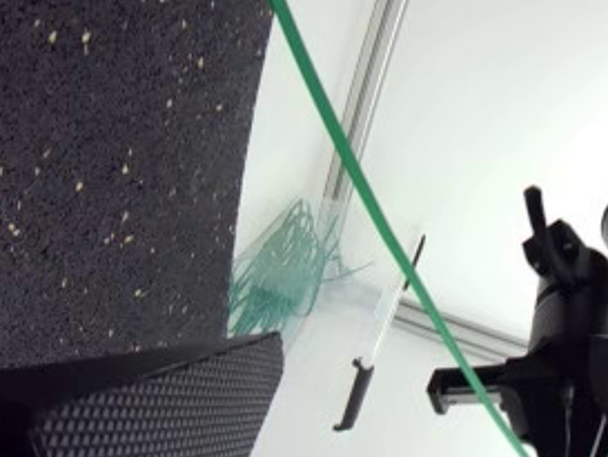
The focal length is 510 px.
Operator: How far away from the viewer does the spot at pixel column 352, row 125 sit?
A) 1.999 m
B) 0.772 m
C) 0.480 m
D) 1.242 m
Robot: B)
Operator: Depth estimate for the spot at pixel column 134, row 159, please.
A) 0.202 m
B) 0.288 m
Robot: B)
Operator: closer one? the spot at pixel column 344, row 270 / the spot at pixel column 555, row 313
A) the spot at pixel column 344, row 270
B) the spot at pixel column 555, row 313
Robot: B)
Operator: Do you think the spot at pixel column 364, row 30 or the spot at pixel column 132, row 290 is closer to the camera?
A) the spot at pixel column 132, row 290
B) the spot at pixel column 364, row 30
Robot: A)
